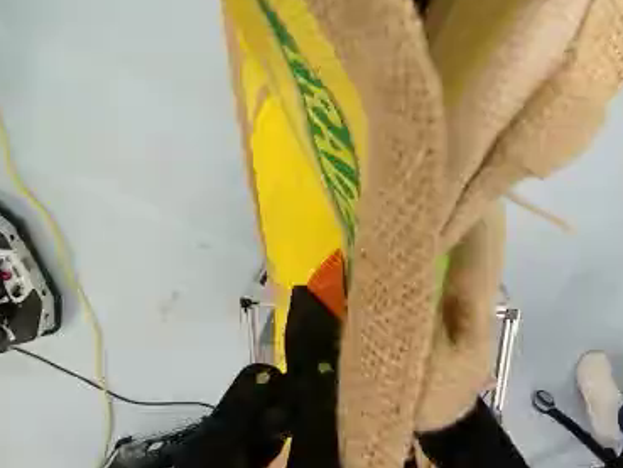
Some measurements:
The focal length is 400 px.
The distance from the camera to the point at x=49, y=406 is 72.7 in.
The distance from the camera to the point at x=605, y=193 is 46.4 in.
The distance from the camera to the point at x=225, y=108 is 49.5 in.
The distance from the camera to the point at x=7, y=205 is 59.0 in.
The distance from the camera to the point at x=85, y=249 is 60.3 in.
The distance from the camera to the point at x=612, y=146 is 44.0 in.
